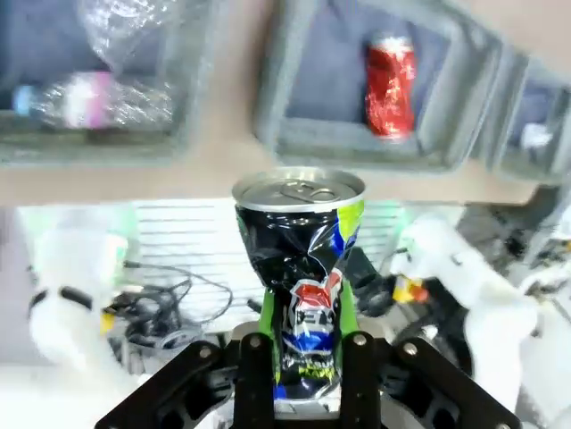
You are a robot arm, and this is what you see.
What's the depth to the spot at x=507, y=16?
Answer:
approximately 0.353 m
Checking: how far is the spot at x=52, y=109 from my camera right now?
Answer:
approximately 0.233 m
The can at x=304, y=259 closer than 0.057 m to the lens?
Answer:
no
Camera-to-spot at x=559, y=166 range?
Answer:
approximately 0.510 m
So how far away from us is the spot at x=159, y=46 in this picture?
Answer:
approximately 0.267 m
is the camera less than 0.6 m away from the spot at x=128, y=140
Answer:
yes
What's the distance from my viewpoint to the spot at x=533, y=140?
Answer:
approximately 0.503 m
